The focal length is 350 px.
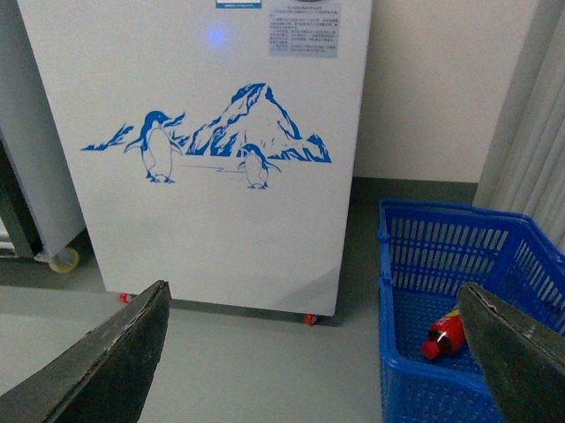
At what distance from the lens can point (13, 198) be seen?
0.710 meters

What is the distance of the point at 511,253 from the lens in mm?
781

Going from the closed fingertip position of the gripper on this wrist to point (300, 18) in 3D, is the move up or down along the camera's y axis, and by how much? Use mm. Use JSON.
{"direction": "up", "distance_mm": 303}

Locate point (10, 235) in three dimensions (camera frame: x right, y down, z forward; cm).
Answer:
(-58.0, 4.2, 74.1)

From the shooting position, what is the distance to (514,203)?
0.929 metres

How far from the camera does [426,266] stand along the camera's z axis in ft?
2.817

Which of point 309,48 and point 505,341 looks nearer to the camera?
point 505,341

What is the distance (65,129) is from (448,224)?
0.807m

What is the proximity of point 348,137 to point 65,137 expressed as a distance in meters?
0.503

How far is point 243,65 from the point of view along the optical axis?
1.750ft

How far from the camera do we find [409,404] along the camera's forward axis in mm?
538

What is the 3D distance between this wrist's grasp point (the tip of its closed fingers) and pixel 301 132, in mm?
499

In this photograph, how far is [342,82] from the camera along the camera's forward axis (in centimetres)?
53.0

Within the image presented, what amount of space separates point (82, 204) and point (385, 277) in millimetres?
600

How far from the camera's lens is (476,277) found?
0.847 m

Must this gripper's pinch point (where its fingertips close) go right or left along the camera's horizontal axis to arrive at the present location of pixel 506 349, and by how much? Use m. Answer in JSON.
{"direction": "right", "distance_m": 0.044}

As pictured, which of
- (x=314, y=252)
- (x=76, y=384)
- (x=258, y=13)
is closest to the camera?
(x=76, y=384)

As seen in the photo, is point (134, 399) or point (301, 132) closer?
point (134, 399)

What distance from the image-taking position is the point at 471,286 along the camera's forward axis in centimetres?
9.5

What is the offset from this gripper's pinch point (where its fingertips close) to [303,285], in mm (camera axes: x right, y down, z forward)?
(35, 121, 630)

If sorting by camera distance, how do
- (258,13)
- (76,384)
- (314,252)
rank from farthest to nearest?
1. (314,252)
2. (258,13)
3. (76,384)

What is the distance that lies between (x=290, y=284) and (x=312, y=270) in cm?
5.9

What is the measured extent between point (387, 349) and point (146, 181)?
0.503 metres

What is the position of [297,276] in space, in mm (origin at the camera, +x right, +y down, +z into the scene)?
(29, 124, 720)

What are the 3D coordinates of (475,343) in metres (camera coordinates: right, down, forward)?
(0.051, 0.034, 0.092)

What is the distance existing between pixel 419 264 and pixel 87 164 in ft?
2.496
